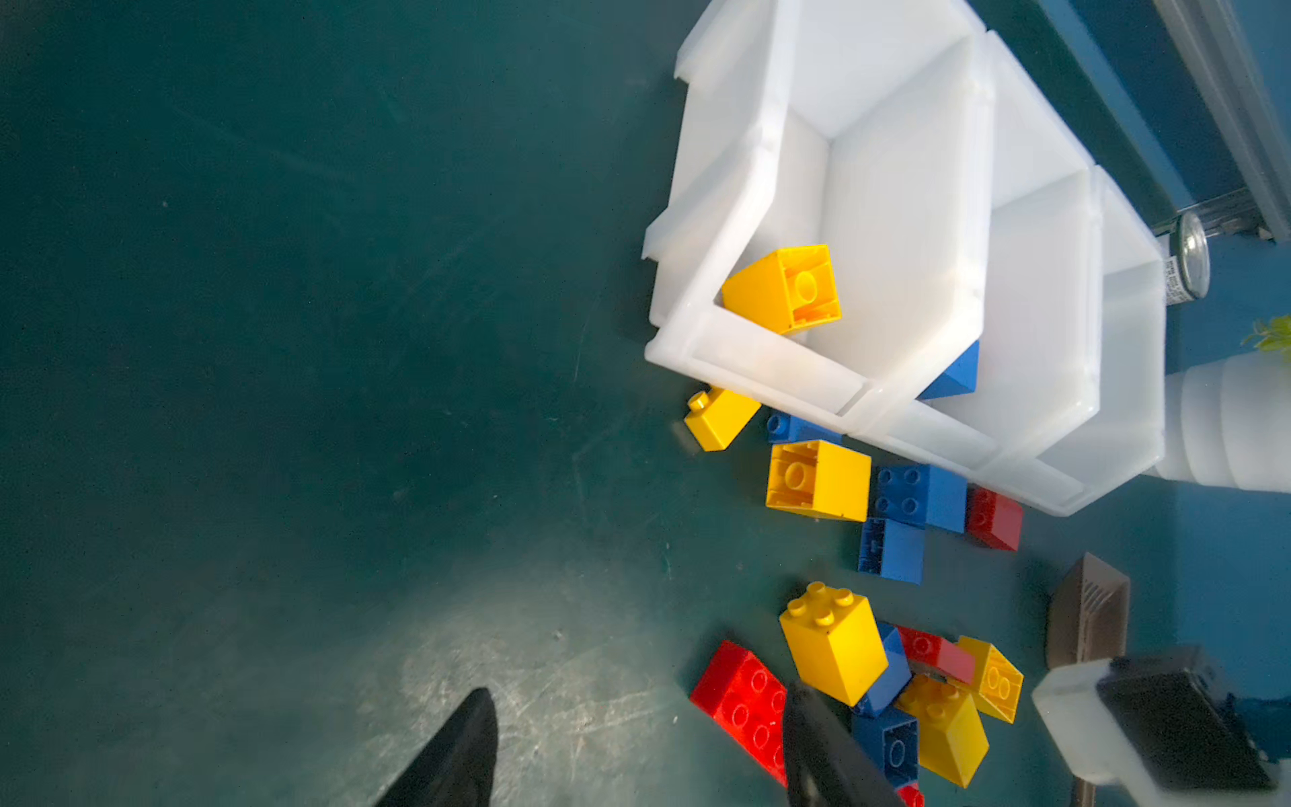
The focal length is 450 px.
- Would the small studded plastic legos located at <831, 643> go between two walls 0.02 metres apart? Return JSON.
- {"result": false}
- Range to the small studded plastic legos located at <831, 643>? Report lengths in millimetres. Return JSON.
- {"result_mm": 209}
